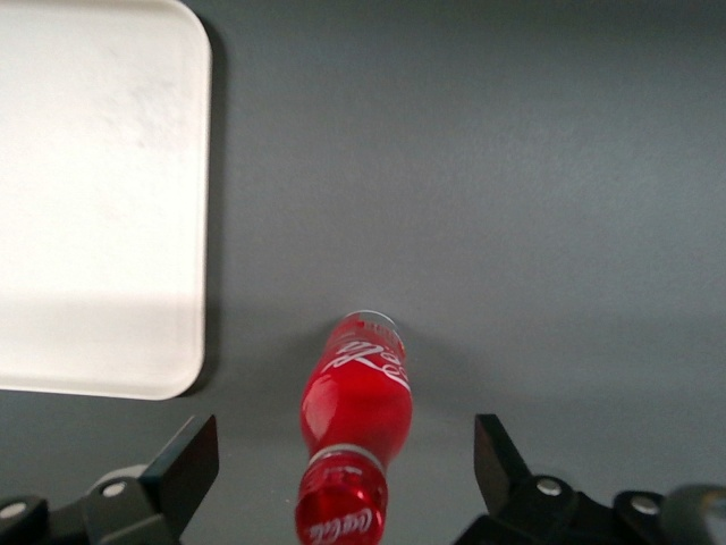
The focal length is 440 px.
relative position of the coke bottle at (353,425) wrt fingertips in gripper coords
[centimetres] Use signs: + is right and up and forward. +0.4, -0.3, +0.5
left or right of the jaws: the tray at (95,193) left
Give the up/down error between the gripper's forward axis and the tray at (95,193), measured in the wrist camera view. [centimetres] Use signs: + is up. +8.9
Is the tray at (95,193) beyond where the jaws end up after a 23 cm advance along their pointing direction? no
